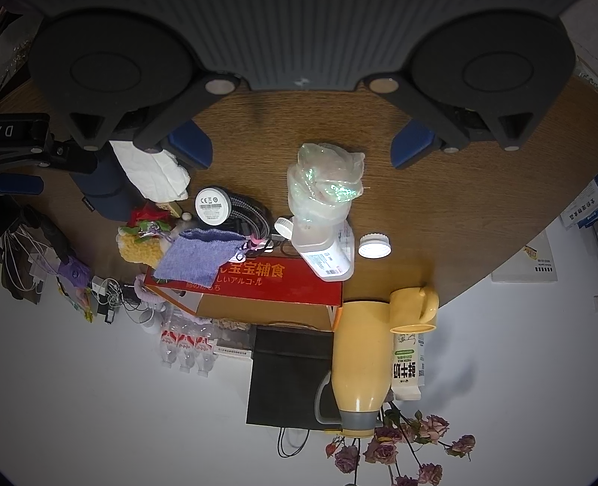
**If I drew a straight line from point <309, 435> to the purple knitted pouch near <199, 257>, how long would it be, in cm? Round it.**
66 cm.

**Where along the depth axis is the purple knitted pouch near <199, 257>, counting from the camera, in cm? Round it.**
35 cm.

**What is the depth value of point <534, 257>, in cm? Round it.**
89 cm.

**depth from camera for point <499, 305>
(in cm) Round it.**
83 cm.

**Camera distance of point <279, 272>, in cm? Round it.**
42 cm.

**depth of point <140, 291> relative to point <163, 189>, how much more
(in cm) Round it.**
34 cm.

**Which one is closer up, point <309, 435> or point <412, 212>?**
Point <412, 212>.

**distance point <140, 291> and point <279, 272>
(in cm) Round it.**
42 cm.

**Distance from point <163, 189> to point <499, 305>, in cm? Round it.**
110 cm.

